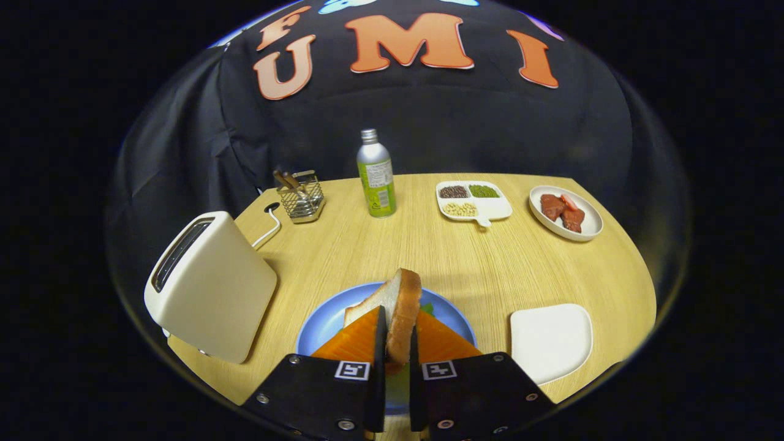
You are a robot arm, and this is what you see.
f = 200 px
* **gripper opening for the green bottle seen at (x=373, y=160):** 6.2 cm
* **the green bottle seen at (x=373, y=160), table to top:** 19.5 cm
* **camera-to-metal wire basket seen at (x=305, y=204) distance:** 43.0 cm
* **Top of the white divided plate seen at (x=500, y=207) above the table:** 1.9 cm
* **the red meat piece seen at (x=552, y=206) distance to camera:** 34.7 cm
